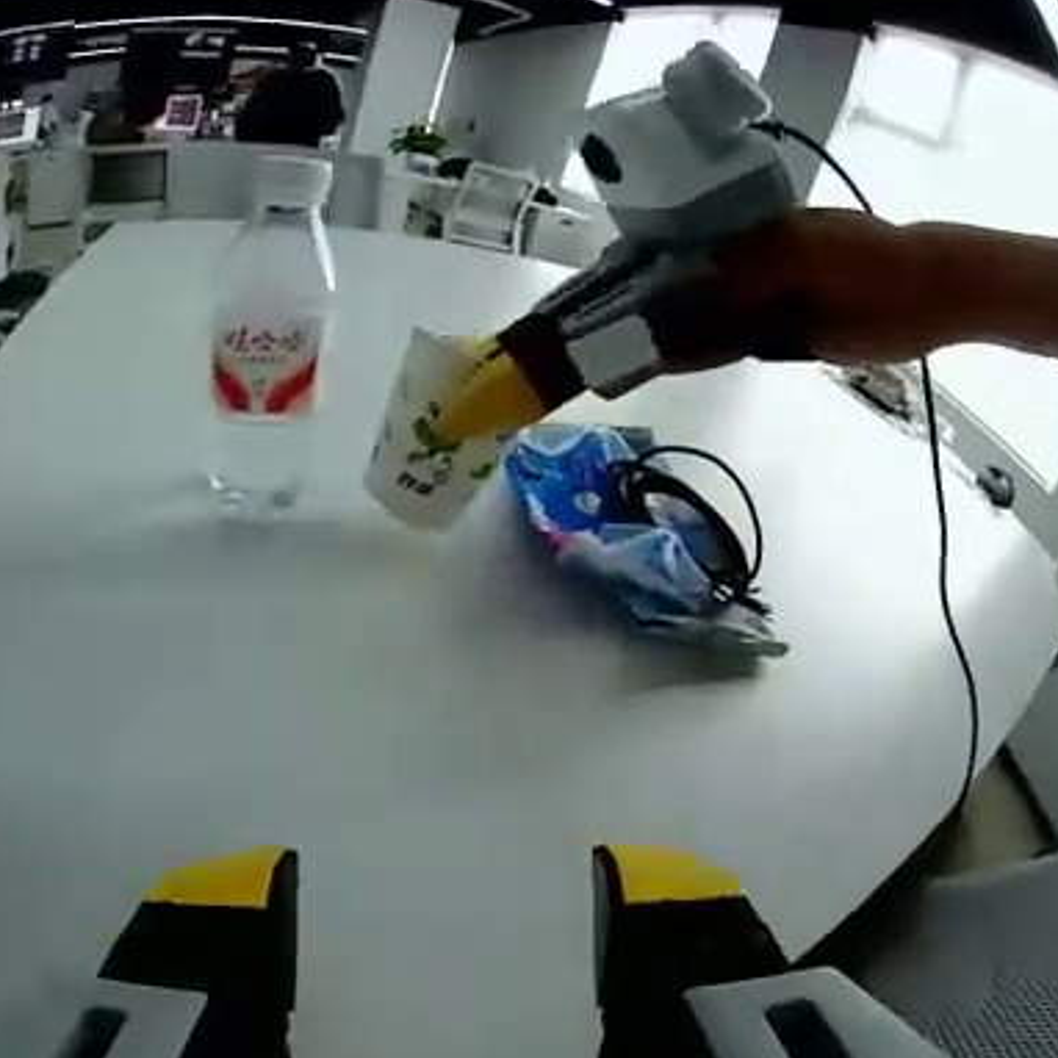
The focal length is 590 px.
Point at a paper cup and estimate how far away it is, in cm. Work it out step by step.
Pixel: (419, 477)
Edges: (383, 415), (502, 455)
Apparent span = √((502 − 383)² + (455 − 415)²) = 126 px
Actual span ≈ 5.6 cm
Distance = focal length × actual span ÷ apparent span = 590 × 5.6 ÷ 126 = 26.2 cm
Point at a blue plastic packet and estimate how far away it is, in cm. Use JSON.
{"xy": [646, 560], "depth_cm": 27.7}
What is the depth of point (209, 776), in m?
0.18
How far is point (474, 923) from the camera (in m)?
0.17
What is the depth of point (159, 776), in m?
0.18
